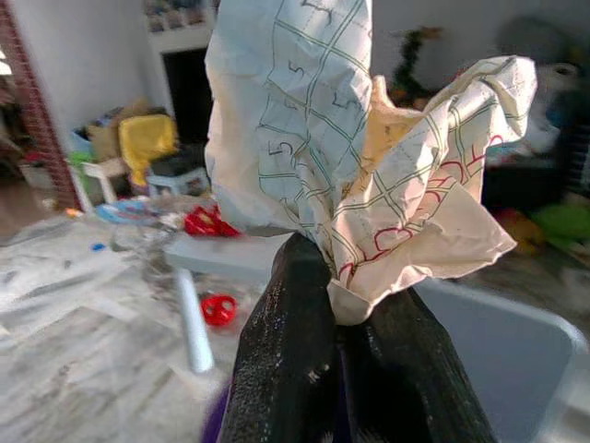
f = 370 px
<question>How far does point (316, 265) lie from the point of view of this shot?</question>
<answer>0.064 meters</answer>
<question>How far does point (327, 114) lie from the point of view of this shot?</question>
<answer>0.094 meters</answer>
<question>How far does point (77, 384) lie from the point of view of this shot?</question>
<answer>1.205 meters</answer>
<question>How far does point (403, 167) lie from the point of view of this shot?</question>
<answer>0.067 meters</answer>
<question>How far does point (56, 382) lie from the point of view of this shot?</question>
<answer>1.222 meters</answer>
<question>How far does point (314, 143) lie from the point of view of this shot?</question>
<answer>0.099 meters</answer>
